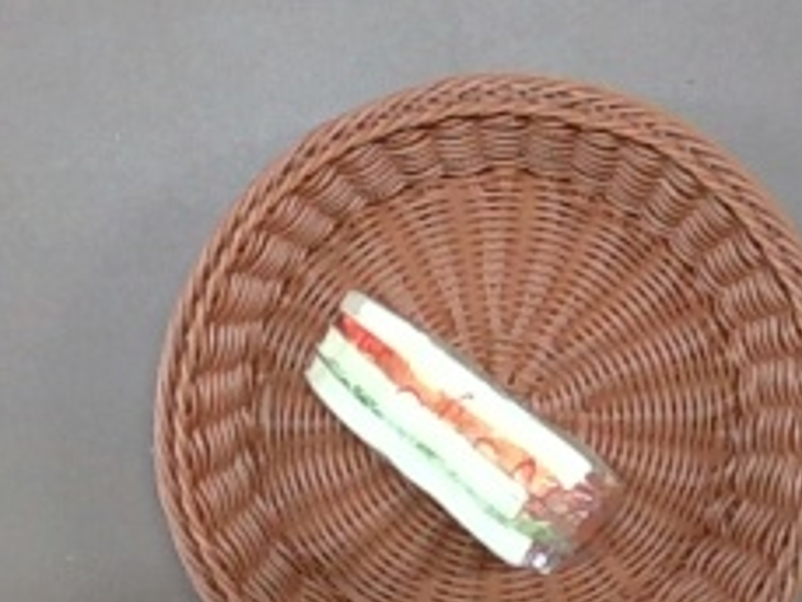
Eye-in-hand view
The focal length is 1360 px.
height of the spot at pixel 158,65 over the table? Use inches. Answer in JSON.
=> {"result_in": 0.0}
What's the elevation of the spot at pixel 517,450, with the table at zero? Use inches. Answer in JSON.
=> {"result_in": 4.3}
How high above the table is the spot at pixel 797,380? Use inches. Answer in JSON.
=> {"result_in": 1.8}
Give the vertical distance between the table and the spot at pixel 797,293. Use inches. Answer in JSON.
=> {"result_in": 2.3}
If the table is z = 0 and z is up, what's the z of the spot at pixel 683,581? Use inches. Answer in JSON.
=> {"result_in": 0.9}
